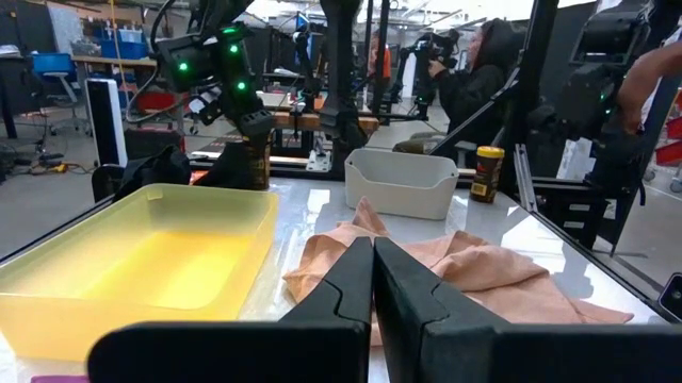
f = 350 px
**Question:** Estimate, in the real 3D scene, the distance from the spot at pixel [77, 23] to the spot at pixel [26, 82]. [inches] Round it. Don't use digits.
**Answer:** thirty-one inches

**Question:** Looking at this photo, what's the depth of the spot at pixel [67, 207]? [inches] Round it. Don't use digits.
**Answer:** ninety-eight inches

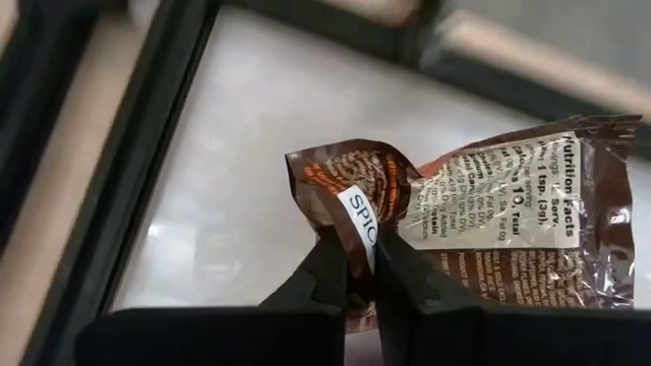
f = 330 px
**Question:** Estimate, in the real 3D scene, the distance from the spot at pixel [521, 267] to the spot at pixel [98, 58]. [inches] Round it. Don't use digits.
**Answer:** eight inches

**Question:** Looking at this photo, what's the depth of the spot at pixel [60, 46]? [inches] Round it. Don't use digits.
**Answer:** six inches

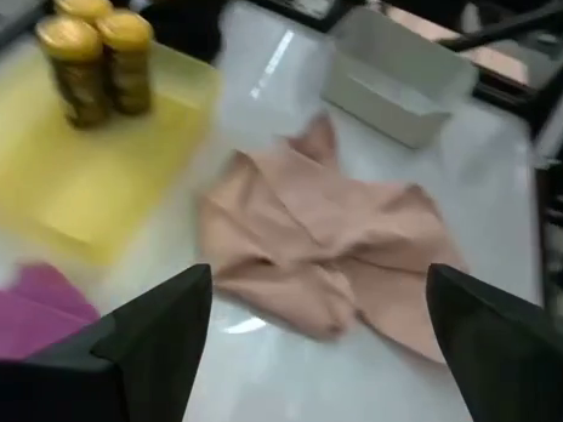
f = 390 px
**Question:** Estimate, in the real 3D scene, the distance from the spot at pixel [427, 138] to the spot at pixel [313, 221]. [inches] Round it. Don't use digits.
**Answer:** nine inches

**Question:** Looking at this photo, what's the depth of the spot at pixel [427, 138]? [inches] Round it. Don't use digits.
**Answer:** twenty-two inches

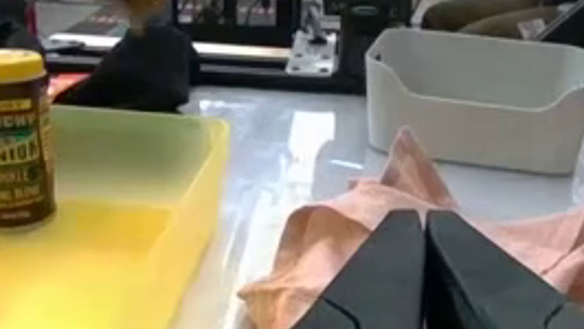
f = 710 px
**Question:** Estimate, in the real 3D scene, the distance from the spot at pixel [534, 205] to the spot at pixel [7, 295]. [inches] Round it. Don't use digits.
**Answer:** fourteen inches

**Question:** Looking at this photo, what's the depth of the spot at pixel [7, 295]? [inches] Round it. Don't use digits.
**Answer:** sixteen inches

